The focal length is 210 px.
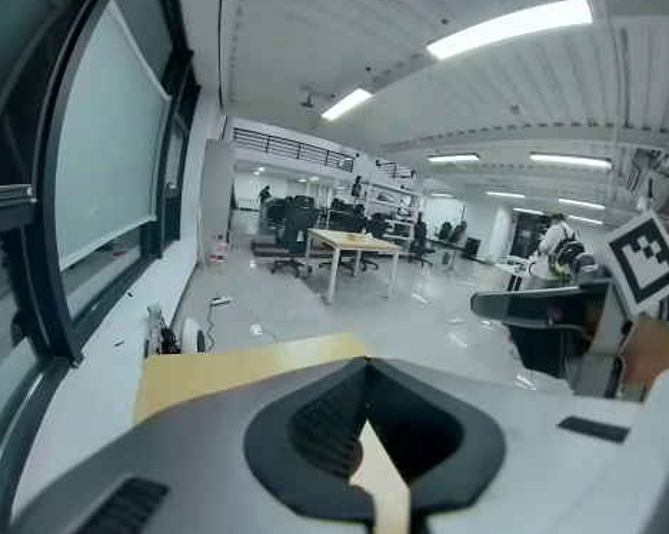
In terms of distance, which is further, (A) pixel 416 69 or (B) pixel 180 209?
(B) pixel 180 209

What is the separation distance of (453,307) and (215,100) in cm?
486.4

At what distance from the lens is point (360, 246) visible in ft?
8.15

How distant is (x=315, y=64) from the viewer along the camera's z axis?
2.10 m

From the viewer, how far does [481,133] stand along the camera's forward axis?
2672 mm

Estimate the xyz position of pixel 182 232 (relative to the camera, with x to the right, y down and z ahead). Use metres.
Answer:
(-2.304, -0.492, 2.932)

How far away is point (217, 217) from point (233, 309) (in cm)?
155.5

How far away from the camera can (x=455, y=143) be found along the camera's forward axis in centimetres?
310.0

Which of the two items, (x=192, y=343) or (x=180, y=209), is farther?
(x=180, y=209)

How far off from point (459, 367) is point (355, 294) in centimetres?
164.0

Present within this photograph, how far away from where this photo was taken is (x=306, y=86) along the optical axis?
263.9 centimetres

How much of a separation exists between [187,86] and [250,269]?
2847 millimetres

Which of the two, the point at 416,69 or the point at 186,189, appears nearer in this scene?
the point at 416,69

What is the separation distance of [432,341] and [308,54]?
3.63 meters

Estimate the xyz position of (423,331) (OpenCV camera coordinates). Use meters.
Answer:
(0.988, 0.749, 2.251)

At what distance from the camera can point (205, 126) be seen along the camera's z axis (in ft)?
8.69

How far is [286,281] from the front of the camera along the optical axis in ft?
10.19

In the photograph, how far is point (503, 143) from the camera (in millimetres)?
2506

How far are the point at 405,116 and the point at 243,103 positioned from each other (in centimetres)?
305.7

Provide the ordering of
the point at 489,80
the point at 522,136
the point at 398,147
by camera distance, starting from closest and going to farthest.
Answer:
the point at 489,80
the point at 522,136
the point at 398,147

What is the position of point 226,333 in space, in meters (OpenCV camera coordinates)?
(-0.955, 0.588, 1.806)

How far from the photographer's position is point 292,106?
333.1cm

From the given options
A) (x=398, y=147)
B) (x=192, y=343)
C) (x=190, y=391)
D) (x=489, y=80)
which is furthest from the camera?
(x=398, y=147)
